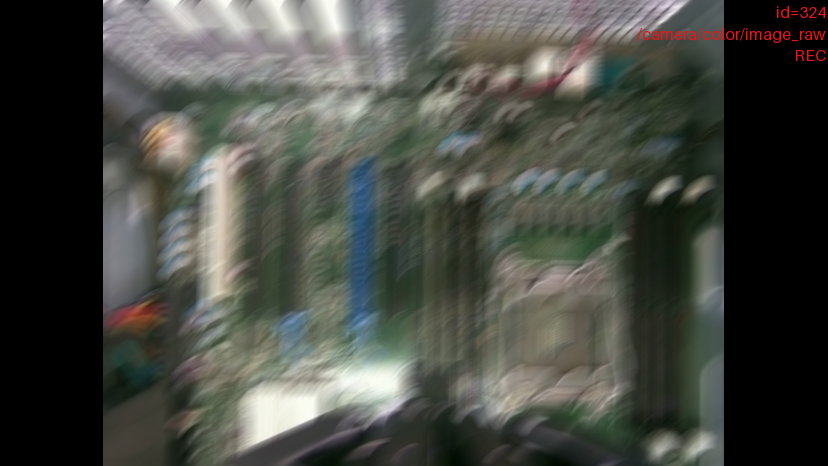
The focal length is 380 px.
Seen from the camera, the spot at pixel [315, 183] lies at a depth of 229 mm.
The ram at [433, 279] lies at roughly 222 mm from the camera.
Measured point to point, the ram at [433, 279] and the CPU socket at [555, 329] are 80 mm apart.
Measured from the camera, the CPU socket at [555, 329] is 228 mm away.
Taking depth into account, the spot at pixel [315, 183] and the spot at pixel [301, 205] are 15 mm apart.
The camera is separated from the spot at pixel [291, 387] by 222 mm.
